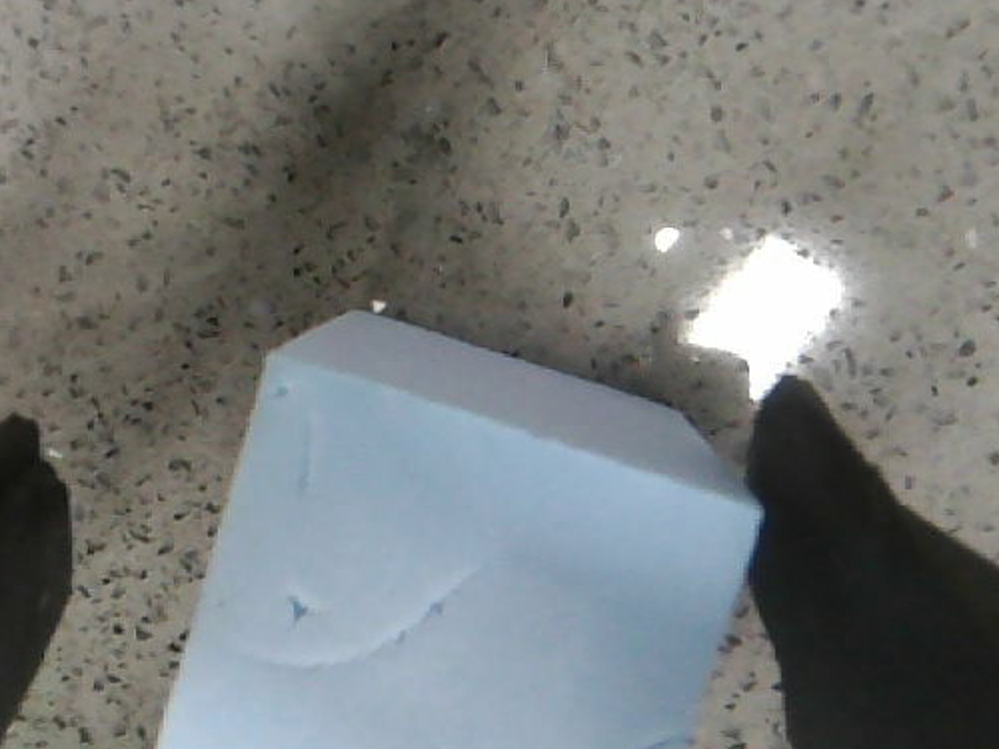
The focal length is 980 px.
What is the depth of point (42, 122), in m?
0.177
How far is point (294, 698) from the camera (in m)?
0.114
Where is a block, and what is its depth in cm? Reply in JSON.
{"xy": [480, 558], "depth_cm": 11.2}
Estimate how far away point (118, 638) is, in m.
0.178
